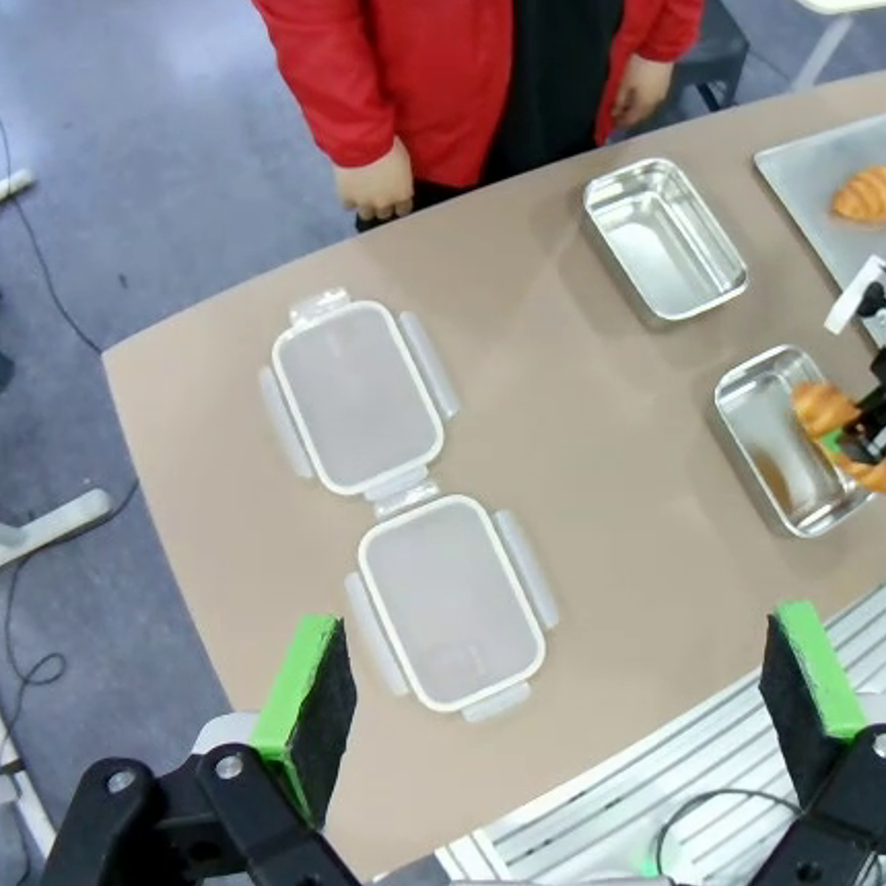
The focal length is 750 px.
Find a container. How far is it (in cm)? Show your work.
Location: (666, 250)
Edges: (616, 171), (705, 310)
Size in pixels = sqrt((705 - 616)**2 + (310 - 171)**2) = 165 px
True size ~ 18.4 cm
Depth = focal length * true size / size in pixels = 750 * 18.4 / 165 = 83.6 cm
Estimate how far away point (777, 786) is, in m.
0.805
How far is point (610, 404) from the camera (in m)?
0.767
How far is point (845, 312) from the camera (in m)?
0.558
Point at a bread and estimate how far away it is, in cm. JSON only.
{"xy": [872, 198], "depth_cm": 86.8}
